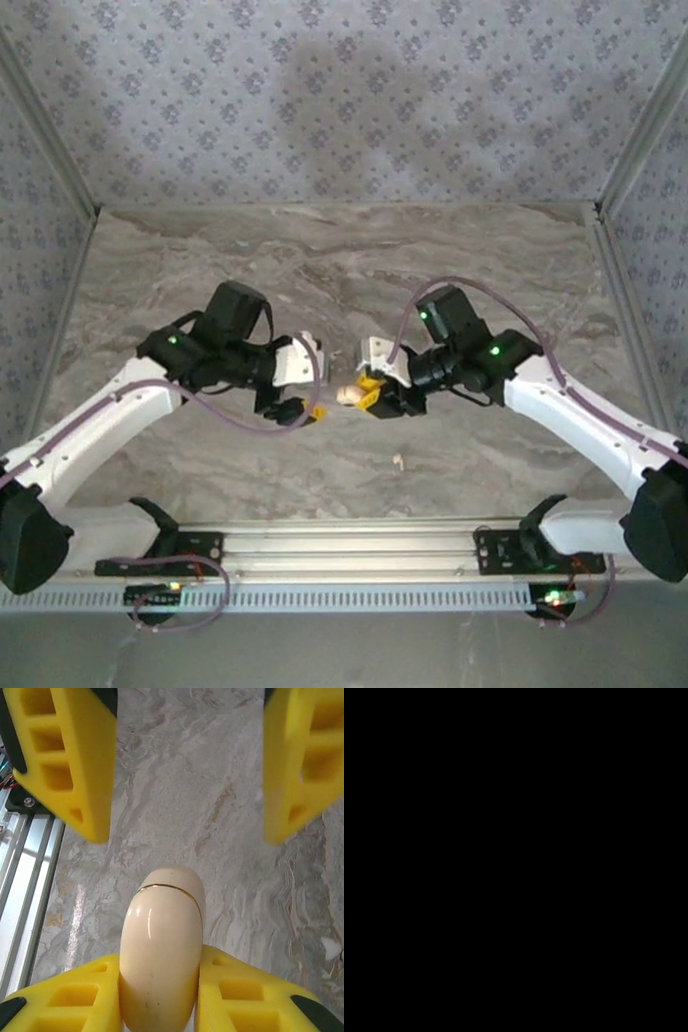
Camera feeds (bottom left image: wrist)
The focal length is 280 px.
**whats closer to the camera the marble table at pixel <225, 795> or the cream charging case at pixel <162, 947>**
The cream charging case.

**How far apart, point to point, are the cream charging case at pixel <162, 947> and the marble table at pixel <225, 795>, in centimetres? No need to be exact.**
33 centimetres.

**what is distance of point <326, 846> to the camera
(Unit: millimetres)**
340 millimetres.

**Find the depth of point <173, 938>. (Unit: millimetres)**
71 millimetres.

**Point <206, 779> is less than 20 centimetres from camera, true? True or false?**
False.

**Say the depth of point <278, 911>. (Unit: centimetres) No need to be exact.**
30 centimetres.

